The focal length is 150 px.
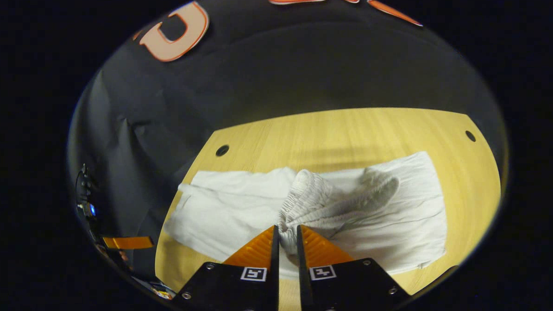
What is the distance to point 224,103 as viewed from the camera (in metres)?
0.347

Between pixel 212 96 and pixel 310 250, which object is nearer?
pixel 310 250

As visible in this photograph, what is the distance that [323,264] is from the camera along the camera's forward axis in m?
0.069

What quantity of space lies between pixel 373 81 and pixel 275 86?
22.6 centimetres

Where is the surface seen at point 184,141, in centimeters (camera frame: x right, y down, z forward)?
(-31.0, -5.6, 42.6)

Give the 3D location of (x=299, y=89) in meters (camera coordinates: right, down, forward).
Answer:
(0.049, -0.164, 0.292)

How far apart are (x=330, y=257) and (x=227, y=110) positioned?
15.73 inches

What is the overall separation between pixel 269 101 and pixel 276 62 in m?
0.110

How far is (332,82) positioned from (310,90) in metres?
0.054

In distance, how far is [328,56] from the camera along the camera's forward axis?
21.5 cm

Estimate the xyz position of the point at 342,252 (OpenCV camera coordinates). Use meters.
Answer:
(0.047, 0.080, 0.078)

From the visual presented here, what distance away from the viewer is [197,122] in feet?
1.265

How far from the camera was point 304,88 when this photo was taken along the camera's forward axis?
288 millimetres

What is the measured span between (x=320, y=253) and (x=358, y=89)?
0.346 meters

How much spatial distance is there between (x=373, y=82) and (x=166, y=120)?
567 mm

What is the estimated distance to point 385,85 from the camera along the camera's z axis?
0.238 m

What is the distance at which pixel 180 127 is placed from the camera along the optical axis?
387mm

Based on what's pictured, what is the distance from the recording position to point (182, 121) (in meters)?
0.373

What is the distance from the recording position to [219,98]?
0.333 metres
